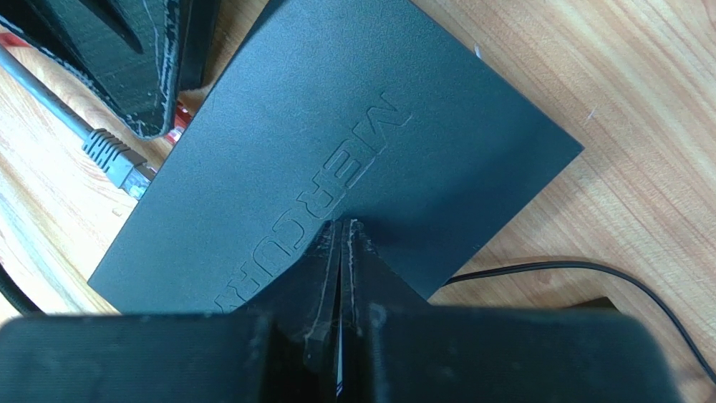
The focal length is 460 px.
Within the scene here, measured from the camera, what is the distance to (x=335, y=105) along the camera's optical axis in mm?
142

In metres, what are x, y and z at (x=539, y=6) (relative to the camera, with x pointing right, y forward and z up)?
(0.058, 0.146, 0.063)

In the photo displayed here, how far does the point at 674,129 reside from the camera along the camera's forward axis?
0.150 meters

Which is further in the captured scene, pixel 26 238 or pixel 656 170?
pixel 26 238

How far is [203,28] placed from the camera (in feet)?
0.505

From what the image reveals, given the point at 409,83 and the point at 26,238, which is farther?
the point at 26,238

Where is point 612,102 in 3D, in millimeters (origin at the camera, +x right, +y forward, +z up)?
(83, 151, 32)

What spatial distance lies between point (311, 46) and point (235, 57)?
2.6 cm

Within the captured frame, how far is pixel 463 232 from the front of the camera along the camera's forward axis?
14.7 cm

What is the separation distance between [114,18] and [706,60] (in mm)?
174

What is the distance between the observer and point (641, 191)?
157 mm

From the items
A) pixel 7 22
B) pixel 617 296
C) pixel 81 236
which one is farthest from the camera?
pixel 81 236

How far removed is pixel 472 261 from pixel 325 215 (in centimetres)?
6.0

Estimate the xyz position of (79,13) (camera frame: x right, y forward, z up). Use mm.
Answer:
(-74, 117, 50)

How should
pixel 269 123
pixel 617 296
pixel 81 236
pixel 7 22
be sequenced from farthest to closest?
pixel 81 236 > pixel 617 296 > pixel 269 123 > pixel 7 22

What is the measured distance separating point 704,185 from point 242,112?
0.152 metres

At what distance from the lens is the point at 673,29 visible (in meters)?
0.142

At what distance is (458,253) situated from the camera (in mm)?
149

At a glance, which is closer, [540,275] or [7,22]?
[7,22]

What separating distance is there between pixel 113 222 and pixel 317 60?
4.96 inches

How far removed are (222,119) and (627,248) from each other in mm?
145

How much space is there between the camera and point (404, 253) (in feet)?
0.501

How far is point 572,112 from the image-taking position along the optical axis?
0.504 ft
